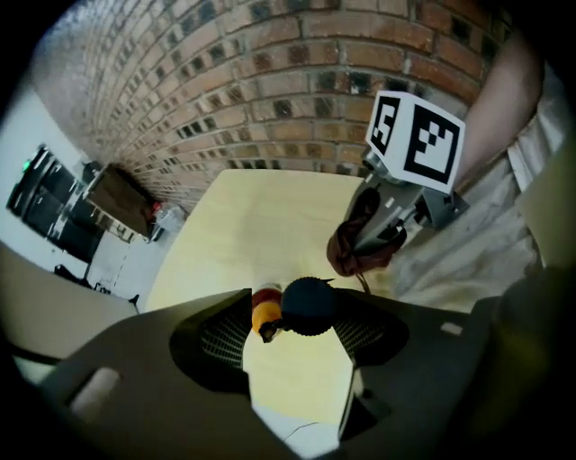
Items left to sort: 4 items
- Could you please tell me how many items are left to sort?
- There are 4 items left to sort.
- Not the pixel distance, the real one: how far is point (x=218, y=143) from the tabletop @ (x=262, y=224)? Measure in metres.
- roughly 0.361m
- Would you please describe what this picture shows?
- A wide-angle view past a gripper's dark jaws shows a pale yellow tabletop beside a brick wall, with a person's arm and a second device bearing black and white markers near a dark reddish-brown item.
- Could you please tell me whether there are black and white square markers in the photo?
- Yes, there are.
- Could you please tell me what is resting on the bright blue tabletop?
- The tabletop is actually pale yellow.
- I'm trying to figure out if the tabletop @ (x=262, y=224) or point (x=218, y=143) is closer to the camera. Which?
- the tabletop @ (x=262, y=224)
